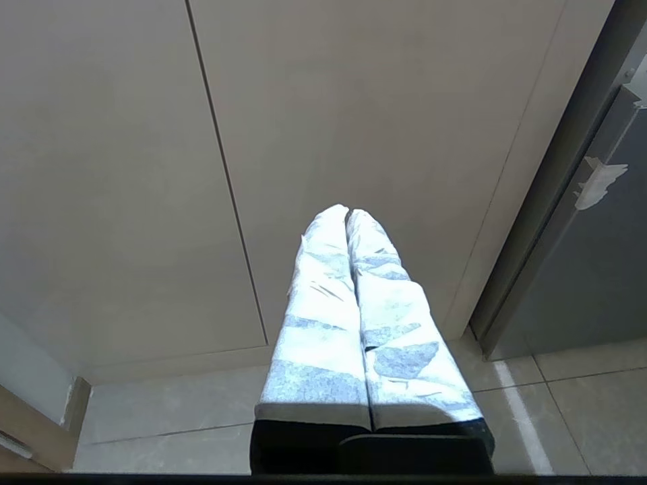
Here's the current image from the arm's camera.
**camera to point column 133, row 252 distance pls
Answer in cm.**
It's about 82cm away.

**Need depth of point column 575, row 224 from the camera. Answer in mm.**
Point column 575, row 224 sits about 766mm away.

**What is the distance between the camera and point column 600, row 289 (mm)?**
956mm, roughly.

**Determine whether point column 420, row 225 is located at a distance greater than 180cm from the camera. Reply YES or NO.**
NO

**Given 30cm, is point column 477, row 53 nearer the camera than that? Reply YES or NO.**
NO

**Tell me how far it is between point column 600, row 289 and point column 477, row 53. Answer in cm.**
About 64cm.

